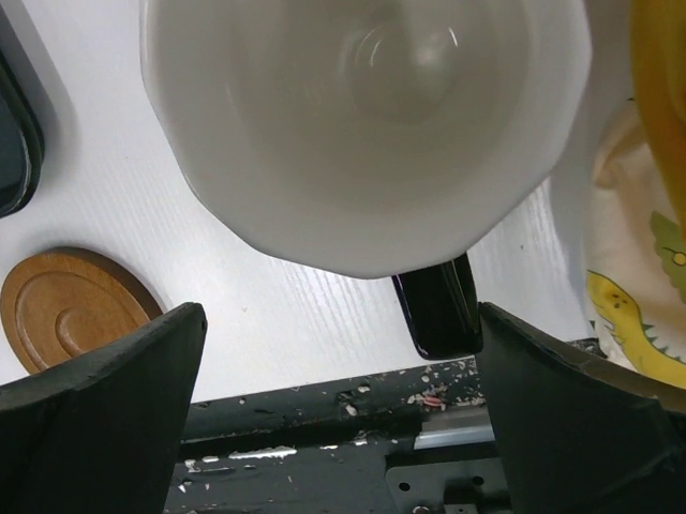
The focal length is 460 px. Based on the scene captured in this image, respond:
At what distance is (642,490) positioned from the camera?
6.6cm

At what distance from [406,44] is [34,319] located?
258 millimetres

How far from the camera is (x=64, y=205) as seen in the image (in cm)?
24.8

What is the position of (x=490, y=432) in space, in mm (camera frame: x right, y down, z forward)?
(77, 91, 240)

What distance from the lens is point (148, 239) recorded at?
0.801 feet

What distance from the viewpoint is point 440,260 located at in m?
0.095

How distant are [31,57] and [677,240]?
0.932 ft

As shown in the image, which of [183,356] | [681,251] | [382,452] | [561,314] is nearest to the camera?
[183,356]

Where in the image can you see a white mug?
(366, 117)

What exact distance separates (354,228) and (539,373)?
0.050m

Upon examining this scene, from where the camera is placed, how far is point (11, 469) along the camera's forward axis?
62 mm

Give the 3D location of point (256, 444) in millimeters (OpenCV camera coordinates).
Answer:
(-53, 116, 285)

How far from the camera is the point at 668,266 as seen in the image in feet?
0.501

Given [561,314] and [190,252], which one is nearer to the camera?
[561,314]

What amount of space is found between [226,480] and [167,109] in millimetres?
271

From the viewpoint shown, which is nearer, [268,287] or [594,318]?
[594,318]

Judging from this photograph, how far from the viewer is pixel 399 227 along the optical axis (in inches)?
3.75

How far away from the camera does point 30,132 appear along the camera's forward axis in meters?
0.213
